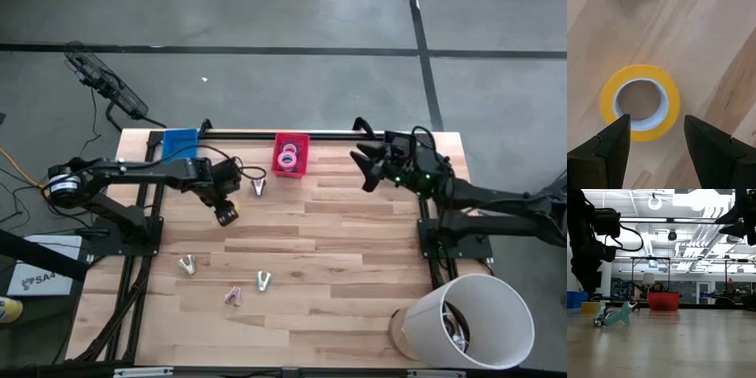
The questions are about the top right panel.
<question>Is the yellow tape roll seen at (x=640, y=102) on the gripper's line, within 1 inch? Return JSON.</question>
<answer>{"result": true}</answer>
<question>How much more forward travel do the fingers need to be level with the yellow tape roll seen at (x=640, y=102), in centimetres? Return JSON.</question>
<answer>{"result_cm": 5.3}</answer>
